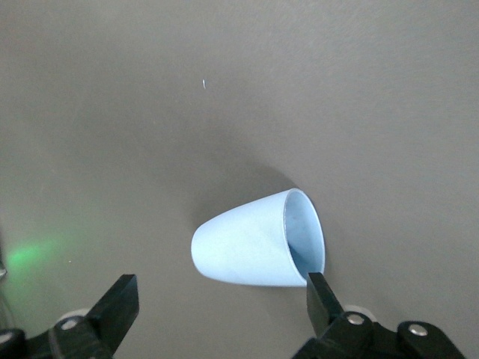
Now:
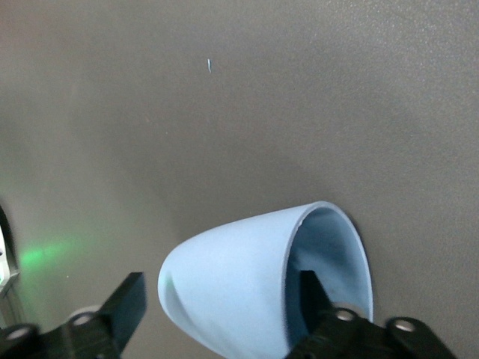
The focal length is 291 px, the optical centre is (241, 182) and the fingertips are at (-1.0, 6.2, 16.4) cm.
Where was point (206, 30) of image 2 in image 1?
[202, 60]
